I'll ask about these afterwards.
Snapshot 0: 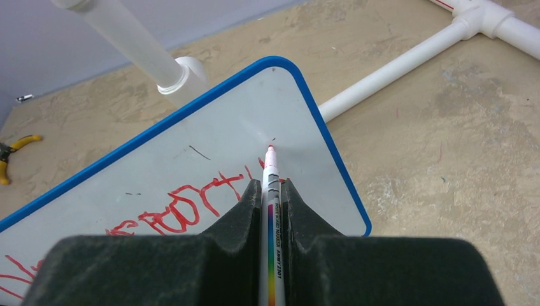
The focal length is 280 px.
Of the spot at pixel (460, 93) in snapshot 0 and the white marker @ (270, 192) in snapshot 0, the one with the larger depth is the spot at pixel (460, 93) in snapshot 0.
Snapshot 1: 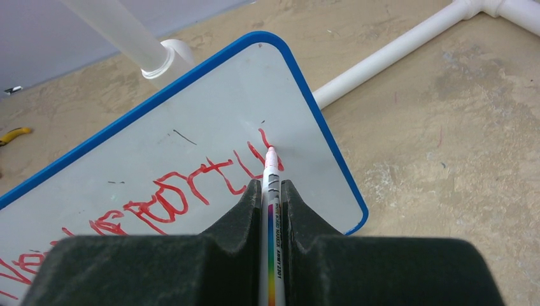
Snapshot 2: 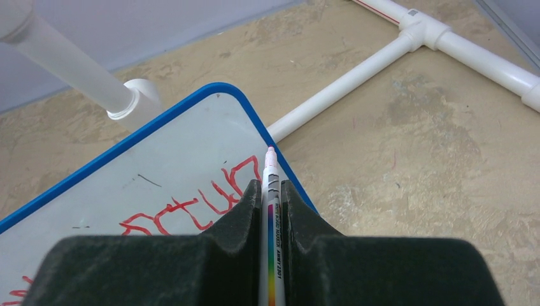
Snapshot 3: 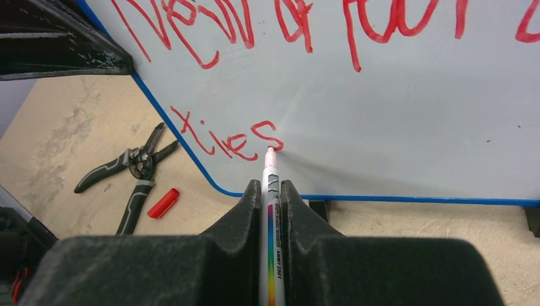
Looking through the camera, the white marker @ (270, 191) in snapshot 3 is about 14.7 cm away.
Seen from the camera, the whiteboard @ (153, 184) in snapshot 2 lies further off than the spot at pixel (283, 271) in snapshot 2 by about 9.2 cm.
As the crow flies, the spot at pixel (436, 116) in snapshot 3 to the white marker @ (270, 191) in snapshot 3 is 9.9 cm.
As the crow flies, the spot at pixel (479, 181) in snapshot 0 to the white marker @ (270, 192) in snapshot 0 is 27.9 cm.
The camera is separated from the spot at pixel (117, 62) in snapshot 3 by 16.9 cm.
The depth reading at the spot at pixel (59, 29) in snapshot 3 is 15.3 cm.
